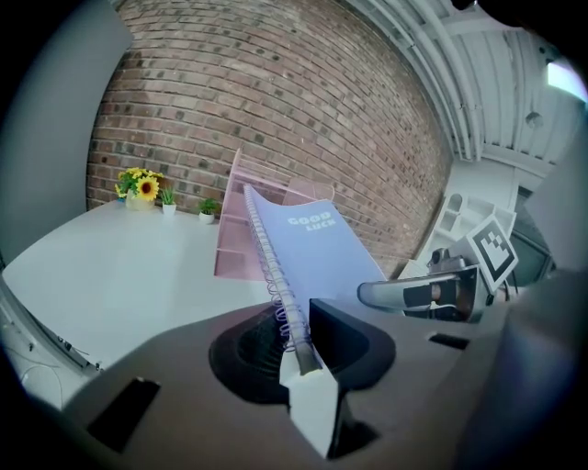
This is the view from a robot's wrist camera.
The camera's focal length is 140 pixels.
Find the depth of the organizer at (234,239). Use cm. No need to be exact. 28
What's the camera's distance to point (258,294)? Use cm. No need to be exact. 31
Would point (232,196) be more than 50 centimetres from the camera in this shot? No.
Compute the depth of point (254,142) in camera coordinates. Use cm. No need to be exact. 52
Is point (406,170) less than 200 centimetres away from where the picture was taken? Yes.
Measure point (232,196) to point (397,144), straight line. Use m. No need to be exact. 1.20
